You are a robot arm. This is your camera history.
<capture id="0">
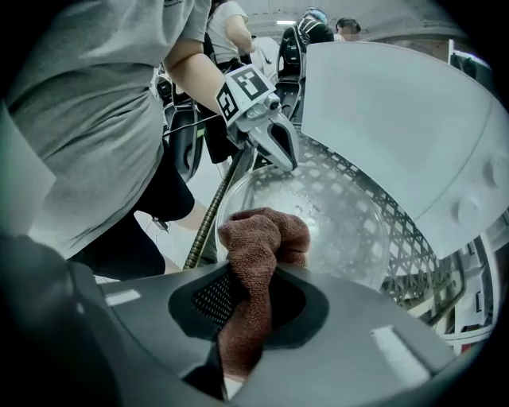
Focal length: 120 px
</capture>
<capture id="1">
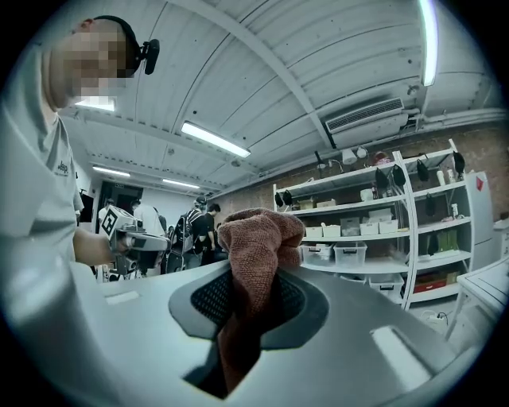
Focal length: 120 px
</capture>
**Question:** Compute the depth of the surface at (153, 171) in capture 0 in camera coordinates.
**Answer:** 10.9 inches

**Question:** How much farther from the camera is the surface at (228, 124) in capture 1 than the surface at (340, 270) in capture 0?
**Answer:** 64.2 inches

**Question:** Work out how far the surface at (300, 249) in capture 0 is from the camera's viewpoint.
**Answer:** 4.1 inches

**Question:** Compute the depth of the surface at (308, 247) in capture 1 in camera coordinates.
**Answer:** 62.6 inches

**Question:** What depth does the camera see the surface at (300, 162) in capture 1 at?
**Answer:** 95.0 inches

